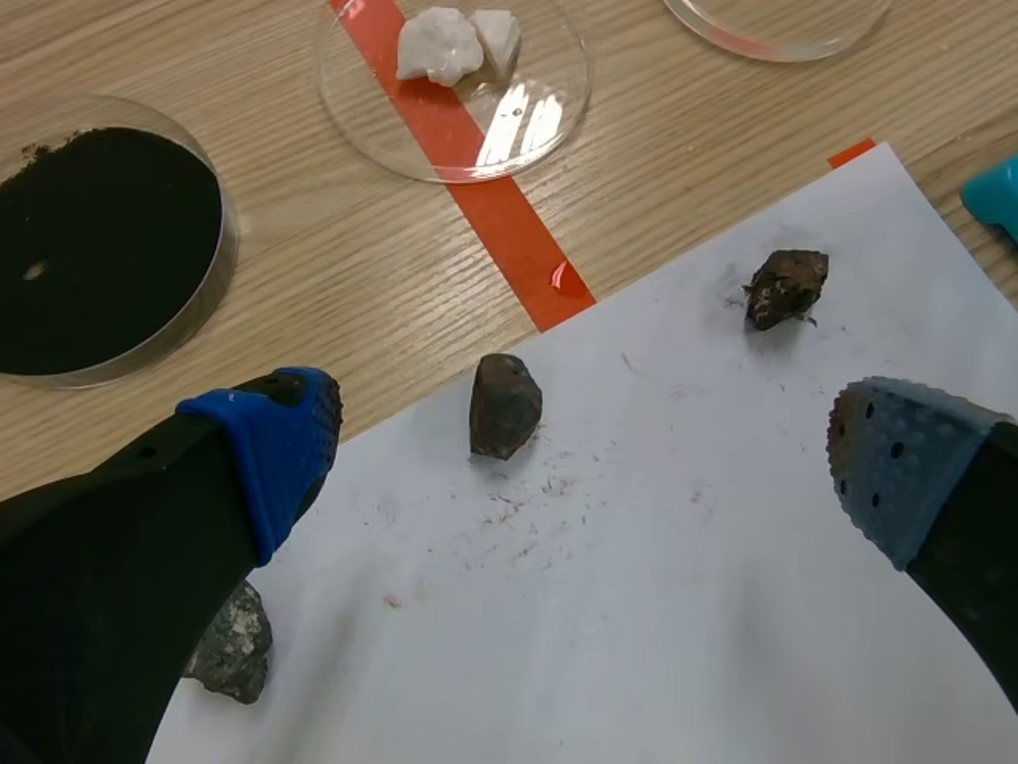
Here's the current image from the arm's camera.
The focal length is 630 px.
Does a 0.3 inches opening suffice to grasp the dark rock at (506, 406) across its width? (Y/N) N
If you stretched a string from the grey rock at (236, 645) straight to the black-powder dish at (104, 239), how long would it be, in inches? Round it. 5 inches
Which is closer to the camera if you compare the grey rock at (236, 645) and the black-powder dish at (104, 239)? The grey rock
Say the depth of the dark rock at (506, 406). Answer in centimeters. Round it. 16 centimeters
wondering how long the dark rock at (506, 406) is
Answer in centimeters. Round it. 3 centimeters
